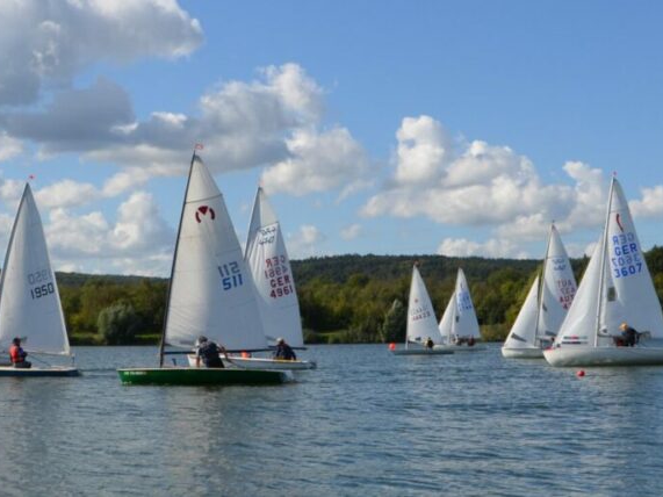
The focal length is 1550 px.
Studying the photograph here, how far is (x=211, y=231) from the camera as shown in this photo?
130 ft

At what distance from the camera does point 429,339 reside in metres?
78.4

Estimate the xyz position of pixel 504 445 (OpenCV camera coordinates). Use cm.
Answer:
(278, 317, 2476)

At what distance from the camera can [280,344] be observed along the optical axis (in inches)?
1708

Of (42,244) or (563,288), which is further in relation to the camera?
(563,288)

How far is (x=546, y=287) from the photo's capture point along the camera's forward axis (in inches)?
2528

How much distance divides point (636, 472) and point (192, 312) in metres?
20.0

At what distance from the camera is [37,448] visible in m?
25.2

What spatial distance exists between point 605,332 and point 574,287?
1759 centimetres

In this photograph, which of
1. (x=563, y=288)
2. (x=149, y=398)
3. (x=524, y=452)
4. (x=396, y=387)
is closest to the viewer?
(x=524, y=452)

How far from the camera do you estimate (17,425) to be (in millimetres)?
29529

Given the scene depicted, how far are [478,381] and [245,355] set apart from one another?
8319 millimetres

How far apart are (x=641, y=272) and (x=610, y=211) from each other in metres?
2.09

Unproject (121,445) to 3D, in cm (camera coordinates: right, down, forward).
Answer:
(-339, 319, 2546)

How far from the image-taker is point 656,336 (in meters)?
47.1

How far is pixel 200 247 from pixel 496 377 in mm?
11328

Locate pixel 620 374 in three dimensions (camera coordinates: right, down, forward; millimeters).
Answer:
(8042, 3513, 42585)

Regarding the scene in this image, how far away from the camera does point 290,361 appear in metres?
48.1

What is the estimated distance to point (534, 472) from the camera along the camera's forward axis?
21165 mm

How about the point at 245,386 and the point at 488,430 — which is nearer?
the point at 488,430

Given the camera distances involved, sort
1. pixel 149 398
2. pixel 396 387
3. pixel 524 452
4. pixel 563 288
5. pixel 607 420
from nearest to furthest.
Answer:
pixel 524 452 < pixel 607 420 < pixel 149 398 < pixel 396 387 < pixel 563 288

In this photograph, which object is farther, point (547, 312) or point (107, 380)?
point (547, 312)

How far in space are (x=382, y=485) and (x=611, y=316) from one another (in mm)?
27538
